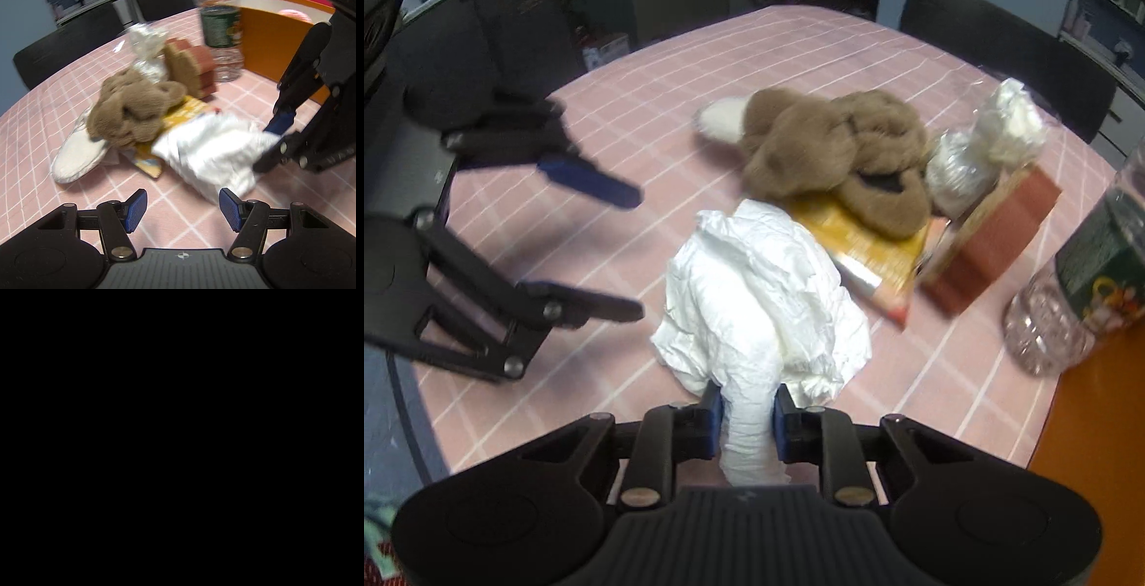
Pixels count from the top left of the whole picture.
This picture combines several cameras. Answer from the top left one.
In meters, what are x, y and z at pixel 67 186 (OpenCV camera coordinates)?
(-0.144, 0.054, 0.236)

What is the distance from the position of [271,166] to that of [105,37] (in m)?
0.663

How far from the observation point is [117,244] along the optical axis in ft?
0.206

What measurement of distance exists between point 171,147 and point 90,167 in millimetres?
105

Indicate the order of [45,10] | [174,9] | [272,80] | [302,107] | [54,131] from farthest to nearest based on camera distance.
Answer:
[45,10]
[174,9]
[54,131]
[272,80]
[302,107]

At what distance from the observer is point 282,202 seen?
6.85 inches

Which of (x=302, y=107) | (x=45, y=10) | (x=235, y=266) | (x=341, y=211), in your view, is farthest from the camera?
(x=45, y=10)

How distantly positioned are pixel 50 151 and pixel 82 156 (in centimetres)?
10.6

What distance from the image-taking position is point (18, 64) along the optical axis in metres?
0.469

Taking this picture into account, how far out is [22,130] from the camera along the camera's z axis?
0.355 m

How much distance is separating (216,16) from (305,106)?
0.174 metres

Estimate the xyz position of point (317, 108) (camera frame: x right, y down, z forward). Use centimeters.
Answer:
(19.7, -5.1, 23.8)

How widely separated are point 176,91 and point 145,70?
0.242 feet

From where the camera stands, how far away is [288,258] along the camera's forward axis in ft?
0.159

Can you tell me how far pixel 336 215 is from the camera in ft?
0.490

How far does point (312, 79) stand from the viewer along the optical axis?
125 millimetres

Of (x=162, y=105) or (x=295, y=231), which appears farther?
(x=162, y=105)

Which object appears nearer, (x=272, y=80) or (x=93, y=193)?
(x=93, y=193)

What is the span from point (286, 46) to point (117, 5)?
1.929 metres

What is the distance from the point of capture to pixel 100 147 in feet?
0.722

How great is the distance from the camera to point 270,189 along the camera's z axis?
186 mm

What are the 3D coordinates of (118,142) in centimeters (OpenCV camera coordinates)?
(-6.0, -0.2, 20.1)

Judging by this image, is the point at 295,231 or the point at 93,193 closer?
the point at 295,231
